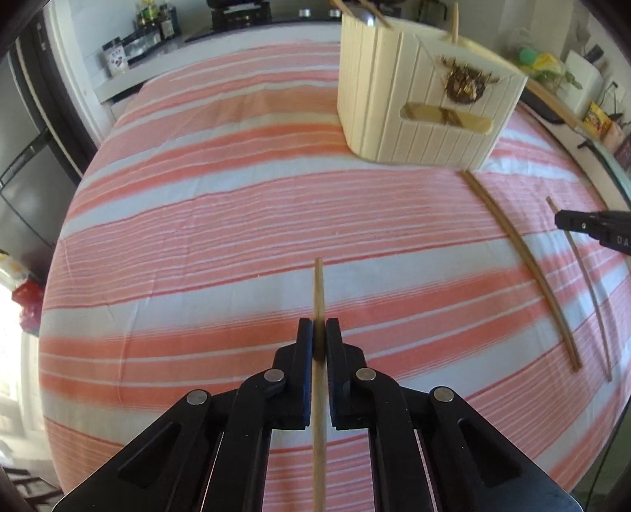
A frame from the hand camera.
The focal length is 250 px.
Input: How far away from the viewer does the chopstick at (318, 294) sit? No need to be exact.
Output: About 147 mm.
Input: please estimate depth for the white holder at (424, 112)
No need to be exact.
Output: About 163 mm.
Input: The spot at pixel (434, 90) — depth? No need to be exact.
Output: About 143 mm.
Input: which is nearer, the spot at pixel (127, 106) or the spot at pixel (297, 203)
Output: The spot at pixel (297, 203).
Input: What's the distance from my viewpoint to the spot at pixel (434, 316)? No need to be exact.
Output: About 144 mm.
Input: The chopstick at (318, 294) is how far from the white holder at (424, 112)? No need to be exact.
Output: About 163 mm.
